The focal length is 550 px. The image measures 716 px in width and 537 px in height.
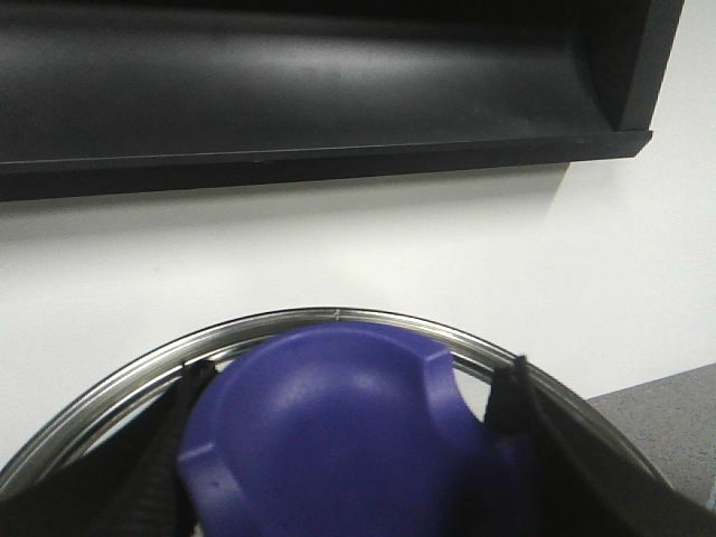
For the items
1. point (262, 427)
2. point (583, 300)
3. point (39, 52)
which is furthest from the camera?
point (583, 300)

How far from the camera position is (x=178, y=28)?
0.331m

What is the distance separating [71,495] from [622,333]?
0.655 m

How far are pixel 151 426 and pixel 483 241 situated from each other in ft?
1.473

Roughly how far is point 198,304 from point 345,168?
159 millimetres

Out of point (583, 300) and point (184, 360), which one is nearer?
point (184, 360)

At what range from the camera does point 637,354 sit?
25.44 inches

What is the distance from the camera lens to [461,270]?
19.93 inches

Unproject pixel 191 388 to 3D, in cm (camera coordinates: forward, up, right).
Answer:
(9.6, -2.5, -2.9)

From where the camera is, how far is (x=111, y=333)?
0.398 m

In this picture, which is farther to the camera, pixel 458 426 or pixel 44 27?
pixel 44 27

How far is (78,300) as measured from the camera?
38.1 cm

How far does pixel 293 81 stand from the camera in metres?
0.355

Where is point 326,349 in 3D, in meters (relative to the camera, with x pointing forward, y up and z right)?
(0.103, -0.020, -0.006)

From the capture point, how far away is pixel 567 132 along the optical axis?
0.431 metres

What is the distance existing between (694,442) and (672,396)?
76mm

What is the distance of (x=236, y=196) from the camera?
1.323ft
